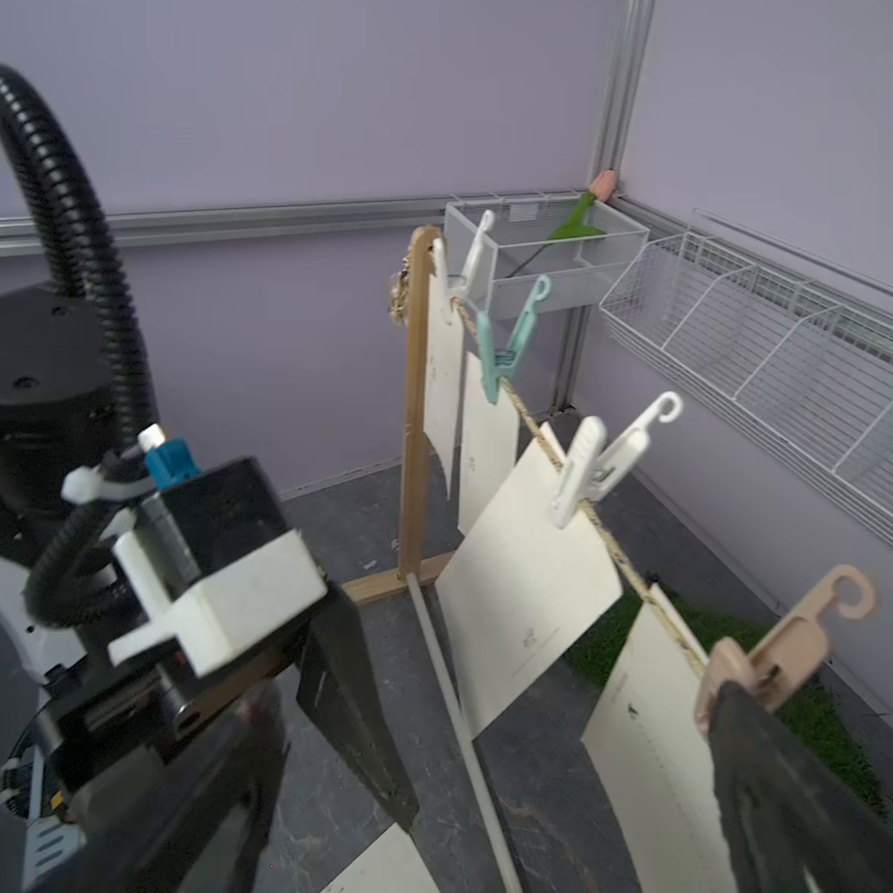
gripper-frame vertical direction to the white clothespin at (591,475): Down.
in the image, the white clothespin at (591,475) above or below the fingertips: Above.
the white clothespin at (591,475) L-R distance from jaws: Right by 0.04 m.
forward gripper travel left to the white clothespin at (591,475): 0.13 m.
